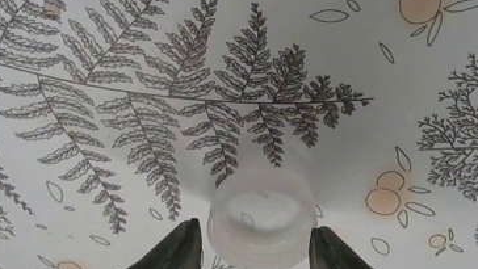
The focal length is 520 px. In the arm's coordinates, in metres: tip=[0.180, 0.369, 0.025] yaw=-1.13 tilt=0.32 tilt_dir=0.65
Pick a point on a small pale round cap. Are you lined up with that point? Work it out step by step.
Small pale round cap: at (258, 228)
Where the gripper would land: (257, 205)
Offset right in the image ≈ 0.000 m
Offset up in the image ≈ -0.010 m
Image right, in the arm's axes = (cos(yaw), sin(yaw)) = (cos(-1.13), sin(-1.13)) = (0.427, -0.904)
Image up, in the arm's axes = (-sin(yaw), cos(yaw)) = (0.904, 0.427)
Move = offset right × image right + offset up × image up = 0.000 × (0.427, -0.904) + (-0.010) × (0.904, 0.427) = (-0.009, -0.004) m
Target = tip + move = (0.180, 0.369) + (-0.009, -0.004) = (0.171, 0.365) m
Distance to move = √((-0.009)² + (-0.004)²) = 0.010 m
Lined up (within 0.02 m)? 0.010 < 0.02, so yes
